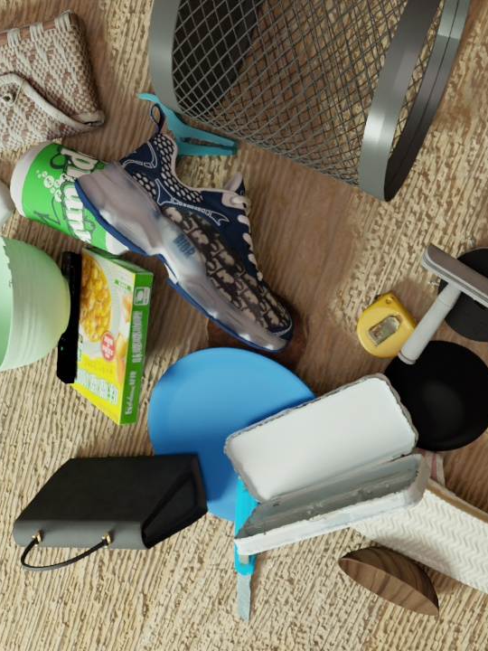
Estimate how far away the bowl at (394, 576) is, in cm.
90.7
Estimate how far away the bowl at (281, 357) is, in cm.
91.1
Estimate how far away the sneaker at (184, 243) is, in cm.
82.8
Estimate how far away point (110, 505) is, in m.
0.867
